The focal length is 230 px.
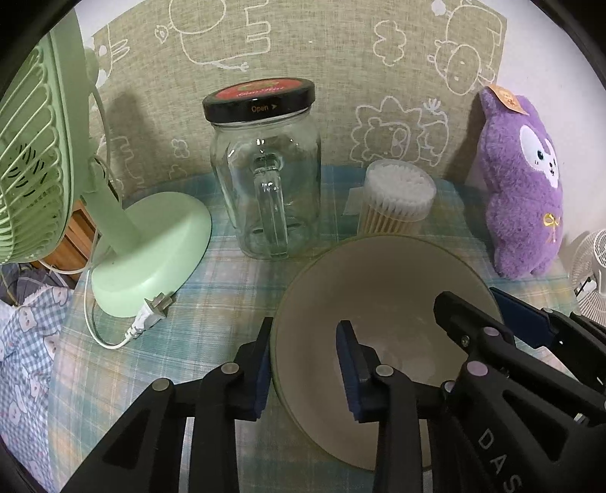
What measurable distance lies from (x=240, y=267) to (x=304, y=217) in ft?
0.26

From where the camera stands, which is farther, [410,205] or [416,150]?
[416,150]

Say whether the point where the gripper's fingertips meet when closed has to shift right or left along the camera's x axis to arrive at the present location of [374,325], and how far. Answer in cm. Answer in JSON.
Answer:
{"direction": "right", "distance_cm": 4.5}

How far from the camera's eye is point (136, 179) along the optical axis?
275mm

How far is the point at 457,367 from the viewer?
0.360 feet

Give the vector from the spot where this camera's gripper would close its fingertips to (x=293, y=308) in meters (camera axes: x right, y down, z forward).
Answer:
(-0.006, -0.014, -0.020)

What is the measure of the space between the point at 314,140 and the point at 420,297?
0.12 m

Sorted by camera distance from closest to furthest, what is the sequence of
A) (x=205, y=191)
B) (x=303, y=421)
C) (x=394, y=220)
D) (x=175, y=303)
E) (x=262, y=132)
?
(x=303, y=421)
(x=262, y=132)
(x=394, y=220)
(x=175, y=303)
(x=205, y=191)

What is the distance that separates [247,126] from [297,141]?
0.03 metres

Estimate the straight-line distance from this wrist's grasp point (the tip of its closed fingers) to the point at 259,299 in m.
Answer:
0.07

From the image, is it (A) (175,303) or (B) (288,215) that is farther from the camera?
(A) (175,303)

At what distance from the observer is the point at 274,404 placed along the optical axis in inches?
5.43

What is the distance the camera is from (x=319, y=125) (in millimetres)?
228

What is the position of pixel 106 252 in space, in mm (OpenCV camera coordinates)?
(-228, -14, 194)

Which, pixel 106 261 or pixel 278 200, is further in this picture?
pixel 106 261

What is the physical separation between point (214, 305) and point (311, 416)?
0.13 metres

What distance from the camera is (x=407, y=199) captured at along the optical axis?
0.486ft

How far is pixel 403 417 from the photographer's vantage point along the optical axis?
51mm

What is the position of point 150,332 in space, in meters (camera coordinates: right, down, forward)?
(-0.137, 0.060, 0.167)

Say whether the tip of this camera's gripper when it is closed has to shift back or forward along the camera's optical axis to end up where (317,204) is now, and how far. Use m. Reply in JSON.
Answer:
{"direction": "forward", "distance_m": 0.041}

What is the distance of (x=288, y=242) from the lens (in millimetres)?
183

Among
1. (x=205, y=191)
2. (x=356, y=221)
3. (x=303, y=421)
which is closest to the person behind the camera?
(x=303, y=421)

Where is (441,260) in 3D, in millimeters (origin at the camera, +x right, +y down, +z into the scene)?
(82, -3, 122)

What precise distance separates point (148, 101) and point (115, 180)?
0.530ft

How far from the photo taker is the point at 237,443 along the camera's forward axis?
12.0cm

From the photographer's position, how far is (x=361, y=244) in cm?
12.9

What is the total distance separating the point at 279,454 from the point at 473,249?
0.868 ft
